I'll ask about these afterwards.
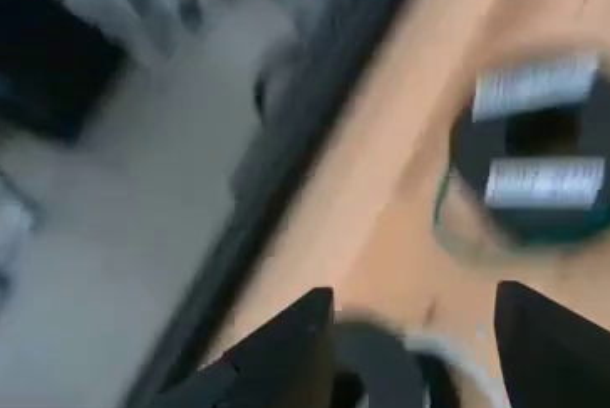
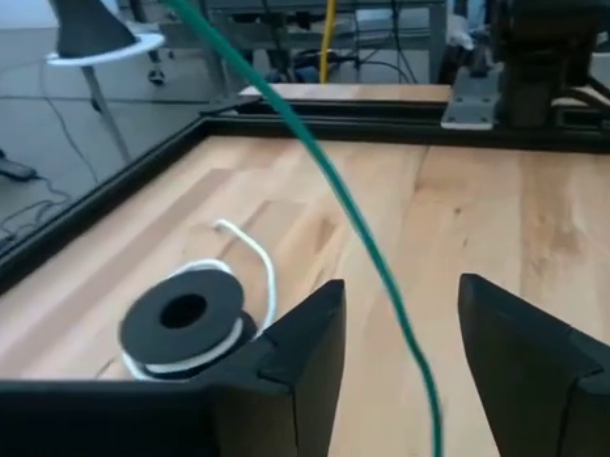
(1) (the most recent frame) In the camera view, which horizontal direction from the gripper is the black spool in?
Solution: left
